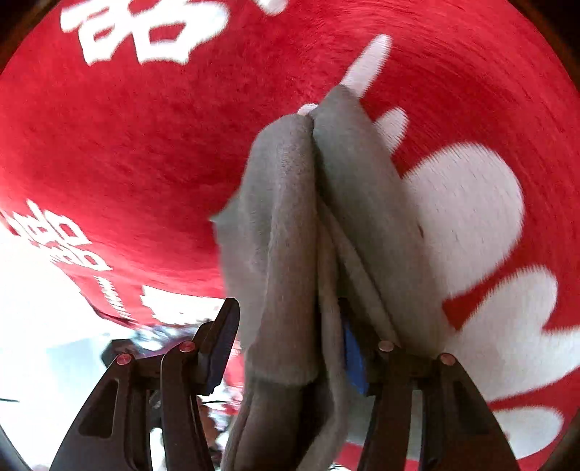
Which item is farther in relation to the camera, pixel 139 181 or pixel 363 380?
pixel 139 181

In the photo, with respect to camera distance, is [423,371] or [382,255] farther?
[382,255]

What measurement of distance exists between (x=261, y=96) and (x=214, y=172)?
0.10 m

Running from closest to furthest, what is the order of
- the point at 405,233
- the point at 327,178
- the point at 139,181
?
the point at 405,233 → the point at 327,178 → the point at 139,181

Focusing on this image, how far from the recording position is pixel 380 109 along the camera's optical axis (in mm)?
102

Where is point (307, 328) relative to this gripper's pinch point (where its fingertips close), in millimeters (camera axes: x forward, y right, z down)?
(-37, 9, -1)

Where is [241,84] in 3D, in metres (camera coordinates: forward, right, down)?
(0.144, -0.035, -0.132)

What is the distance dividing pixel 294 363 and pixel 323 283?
39mm

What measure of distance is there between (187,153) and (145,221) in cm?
13.3

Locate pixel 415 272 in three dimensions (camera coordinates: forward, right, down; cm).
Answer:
(8.9, 6.0, 1.2)

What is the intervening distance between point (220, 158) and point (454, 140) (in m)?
0.20

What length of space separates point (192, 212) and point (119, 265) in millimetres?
259

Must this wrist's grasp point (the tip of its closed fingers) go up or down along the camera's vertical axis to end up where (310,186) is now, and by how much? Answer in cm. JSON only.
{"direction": "up", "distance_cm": 6.6}

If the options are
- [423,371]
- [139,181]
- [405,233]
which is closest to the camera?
[423,371]

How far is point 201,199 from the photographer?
0.26 meters

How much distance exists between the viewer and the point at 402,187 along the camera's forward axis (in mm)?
94

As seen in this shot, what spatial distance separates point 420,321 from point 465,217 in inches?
2.07

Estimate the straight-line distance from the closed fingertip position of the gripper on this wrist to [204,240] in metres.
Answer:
0.25

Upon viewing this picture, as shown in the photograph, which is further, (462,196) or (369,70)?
(369,70)

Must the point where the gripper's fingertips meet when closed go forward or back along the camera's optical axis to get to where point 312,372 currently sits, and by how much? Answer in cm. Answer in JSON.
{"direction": "back", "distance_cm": 4.2}

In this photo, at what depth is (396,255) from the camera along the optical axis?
0.09m

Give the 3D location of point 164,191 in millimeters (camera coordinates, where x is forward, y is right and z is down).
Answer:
(225, -139, -63)

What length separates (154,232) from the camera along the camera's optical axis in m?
0.29

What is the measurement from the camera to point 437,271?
0.288 ft

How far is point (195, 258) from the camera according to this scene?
0.39 meters

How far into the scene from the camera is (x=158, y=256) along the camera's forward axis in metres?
0.35

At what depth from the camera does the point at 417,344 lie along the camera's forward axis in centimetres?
8.6
